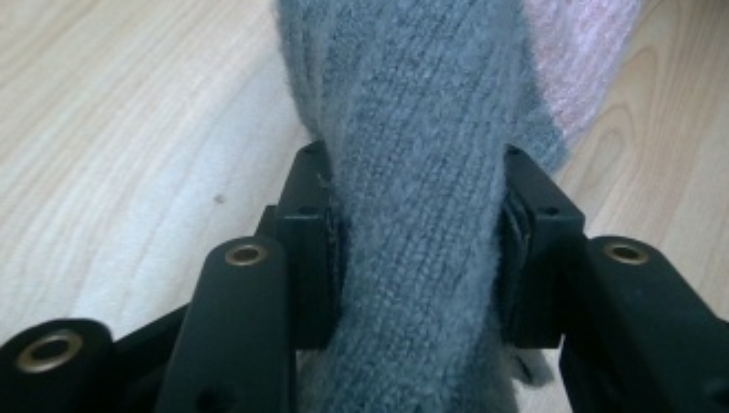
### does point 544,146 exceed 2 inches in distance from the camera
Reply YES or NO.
YES

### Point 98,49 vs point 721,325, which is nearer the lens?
point 721,325

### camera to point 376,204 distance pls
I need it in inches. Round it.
3

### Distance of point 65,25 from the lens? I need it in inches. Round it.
8

